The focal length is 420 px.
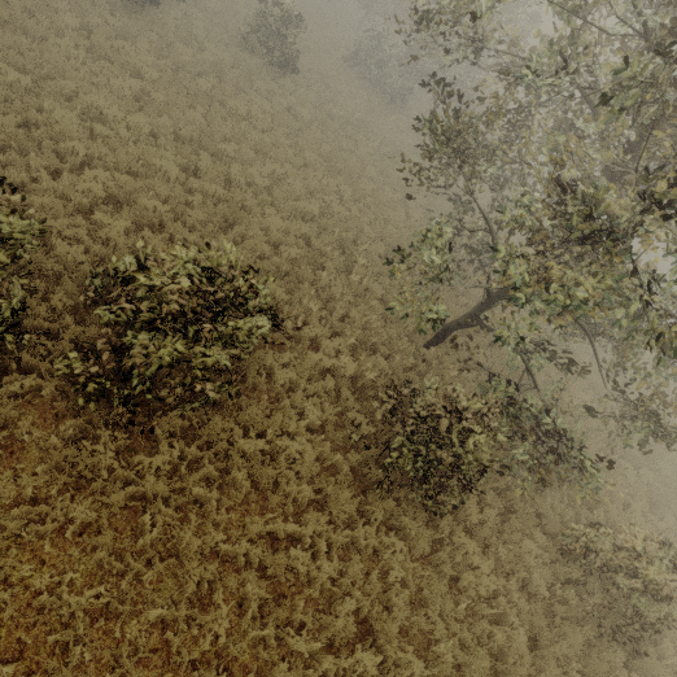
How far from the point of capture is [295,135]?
17.0 meters

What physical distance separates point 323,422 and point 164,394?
154 inches

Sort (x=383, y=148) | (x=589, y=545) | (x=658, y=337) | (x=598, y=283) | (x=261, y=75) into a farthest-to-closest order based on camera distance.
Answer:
(x=383, y=148)
(x=261, y=75)
(x=589, y=545)
(x=598, y=283)
(x=658, y=337)

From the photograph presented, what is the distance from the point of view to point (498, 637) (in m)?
7.80

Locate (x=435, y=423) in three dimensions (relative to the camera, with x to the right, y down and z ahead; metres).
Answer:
(1.79, 1.57, 7.60)

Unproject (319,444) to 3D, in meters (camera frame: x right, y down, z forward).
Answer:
(-0.38, 2.19, 8.58)

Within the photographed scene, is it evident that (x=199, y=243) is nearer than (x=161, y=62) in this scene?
Yes

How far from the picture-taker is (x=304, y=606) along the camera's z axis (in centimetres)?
670

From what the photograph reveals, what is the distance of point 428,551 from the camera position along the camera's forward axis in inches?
322

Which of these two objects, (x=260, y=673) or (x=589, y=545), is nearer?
(x=260, y=673)

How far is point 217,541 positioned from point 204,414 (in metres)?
2.19

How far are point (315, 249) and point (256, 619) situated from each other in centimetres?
952

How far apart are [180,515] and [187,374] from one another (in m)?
2.70

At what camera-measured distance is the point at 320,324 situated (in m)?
10.6

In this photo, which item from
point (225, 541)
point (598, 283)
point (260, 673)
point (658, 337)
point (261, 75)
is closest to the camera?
point (658, 337)

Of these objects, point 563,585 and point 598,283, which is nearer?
point 598,283

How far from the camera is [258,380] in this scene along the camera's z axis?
8.59 metres

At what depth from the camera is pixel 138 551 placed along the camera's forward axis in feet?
19.8

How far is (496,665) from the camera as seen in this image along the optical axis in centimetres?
761

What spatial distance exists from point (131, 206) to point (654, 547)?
555 inches

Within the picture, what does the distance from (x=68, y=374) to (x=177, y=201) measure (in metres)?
5.61

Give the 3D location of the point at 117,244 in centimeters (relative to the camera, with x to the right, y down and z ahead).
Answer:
(-451, -192, 862)
